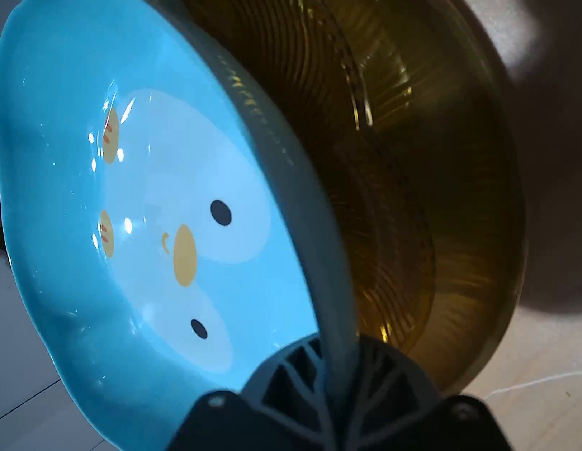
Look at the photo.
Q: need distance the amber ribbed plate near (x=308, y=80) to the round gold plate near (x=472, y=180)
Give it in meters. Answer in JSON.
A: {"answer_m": 0.065}
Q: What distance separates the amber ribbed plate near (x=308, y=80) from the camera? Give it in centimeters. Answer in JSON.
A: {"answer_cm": 12.1}
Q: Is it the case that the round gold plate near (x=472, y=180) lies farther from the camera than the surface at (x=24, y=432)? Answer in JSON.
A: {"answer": false}
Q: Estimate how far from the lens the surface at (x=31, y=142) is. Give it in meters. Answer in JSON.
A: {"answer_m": 0.206}
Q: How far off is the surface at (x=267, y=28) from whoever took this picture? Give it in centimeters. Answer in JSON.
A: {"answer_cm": 12.4}
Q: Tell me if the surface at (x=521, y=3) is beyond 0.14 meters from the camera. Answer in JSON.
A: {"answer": false}
